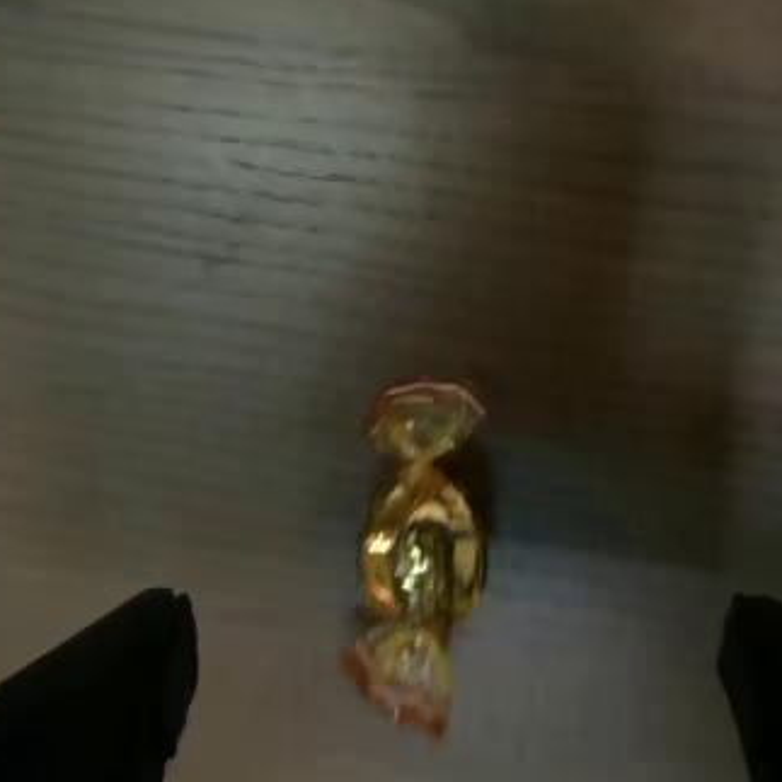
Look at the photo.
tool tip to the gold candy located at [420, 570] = 1.6 cm
